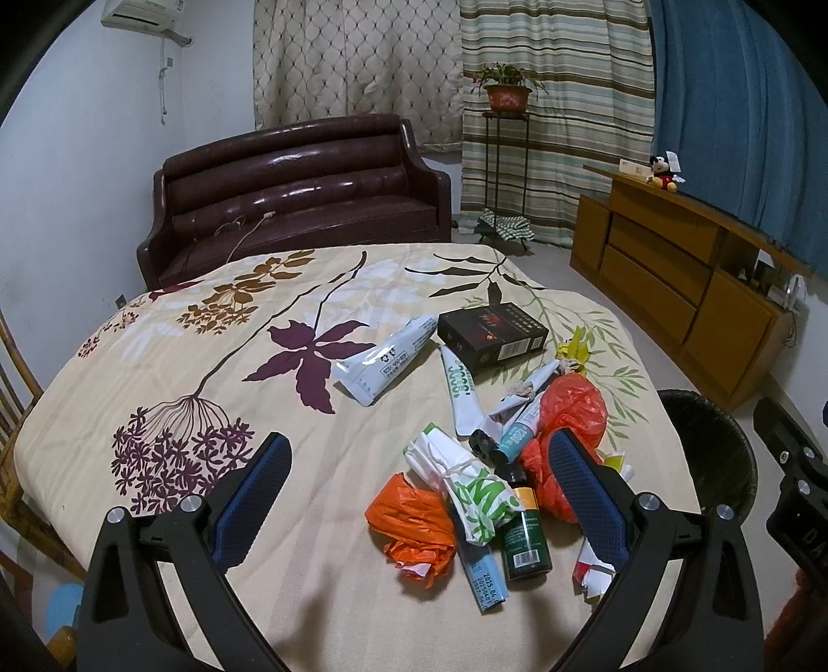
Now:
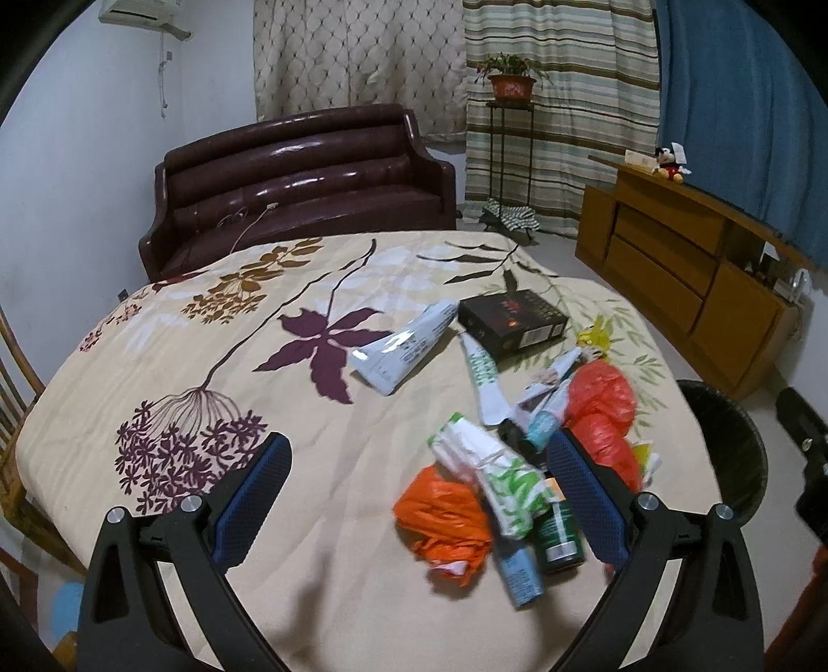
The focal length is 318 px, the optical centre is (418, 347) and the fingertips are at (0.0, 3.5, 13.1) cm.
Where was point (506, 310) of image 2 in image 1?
[485, 324]
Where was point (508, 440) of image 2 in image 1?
[480, 450]
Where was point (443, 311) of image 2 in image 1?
[423, 325]
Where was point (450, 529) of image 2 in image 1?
[416, 533]
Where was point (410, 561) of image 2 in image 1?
[382, 563]
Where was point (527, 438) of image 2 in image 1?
[499, 449]
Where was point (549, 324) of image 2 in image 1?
[528, 337]
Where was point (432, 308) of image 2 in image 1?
[413, 322]
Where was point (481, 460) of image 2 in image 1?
[448, 469]
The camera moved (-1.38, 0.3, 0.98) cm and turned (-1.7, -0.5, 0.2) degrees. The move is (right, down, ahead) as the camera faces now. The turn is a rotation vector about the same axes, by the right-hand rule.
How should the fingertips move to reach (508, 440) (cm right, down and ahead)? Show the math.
Match in image 1: (480, 450)
Lens distortion: too large to triangulate
Depth ~ 18.4 cm
Right of the camera ~ 5.6 cm
Down from the camera ~ 5.7 cm
From the fingertips = (right, down, depth) - fingertips = (5.6, 5.7, 18.4) - (0.0, 3.5, 13.1) = (5.6, 2.2, 5.3) cm
If I closed now, would that point be between the fingertips? no
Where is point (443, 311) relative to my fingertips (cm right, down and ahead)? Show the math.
Match in image 1: (423, 325)
Lens distortion: small
Without the rotation = (423, 325) rotated by (1.7, 0.5, -0.2) degrees = (426, 315)
Parallax in x = 426 - 443 = -17 px
Pixels from centre = 426 - 418 = 8 px
Depth = (focal length * move right - pixels from centre * move ahead) / parallax = (318 * (-1.38) - 8 * 0.98) / (-17) = (-438.84 - 7.84) / (-17) = -446.68 / (-17) = 26.3 cm
Right of the camera = (x - centre x) * depth / focal length = (443 - 418) * 26.3 / 318 = 2.1 cm
Down from the camera = (y - centre y) * depth / focal length = (311 - 347) * 26.3 / 318 = -3.0 cm
From the fingertips = (right, down, depth) - fingertips = (2.1, -3.0, 26.3) - (0.0, 3.5, 13.1) = (2.1, -6.5, 13.2) cm
If I closed now, would that point be between the fingertips? no
